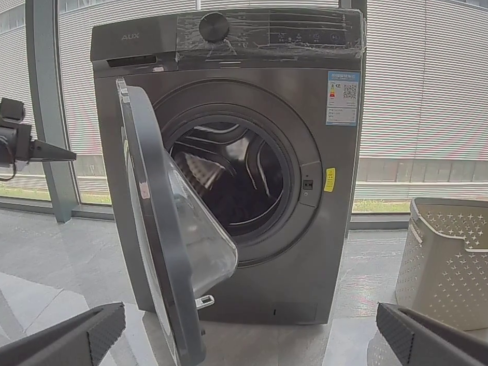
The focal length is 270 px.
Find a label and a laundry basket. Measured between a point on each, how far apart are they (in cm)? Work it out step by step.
Label: pixel (341, 83), depth ~ 50.9 cm
Laundry basket: pixel (465, 257), depth ~ 54.9 cm
Gap in the image plane ~ 54.4 cm
Depth gap = 54.9 - 50.9 = 4.0 cm
Distance = sqrt(gap in the image plane**2 + depth gap**2) = sqrt(54.4**2 + 4.0**2) = 54.5 cm
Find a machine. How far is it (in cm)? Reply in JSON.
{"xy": [255, 94], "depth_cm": 53.6}
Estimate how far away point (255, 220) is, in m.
0.651
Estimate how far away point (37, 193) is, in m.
1.528
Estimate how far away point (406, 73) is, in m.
1.042
